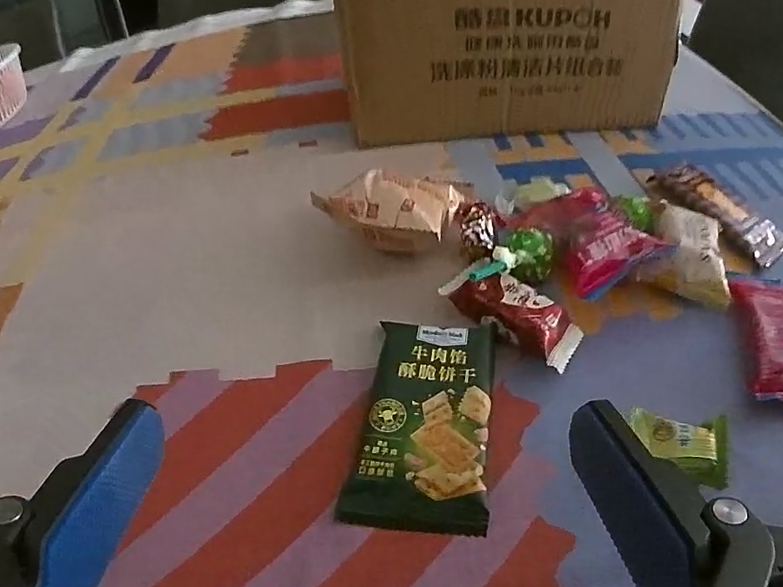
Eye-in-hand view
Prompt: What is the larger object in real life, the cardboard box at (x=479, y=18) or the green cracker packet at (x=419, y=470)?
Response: the cardboard box

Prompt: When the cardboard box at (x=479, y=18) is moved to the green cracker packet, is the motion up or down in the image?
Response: down

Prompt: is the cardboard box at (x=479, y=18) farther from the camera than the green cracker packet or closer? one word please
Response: farther

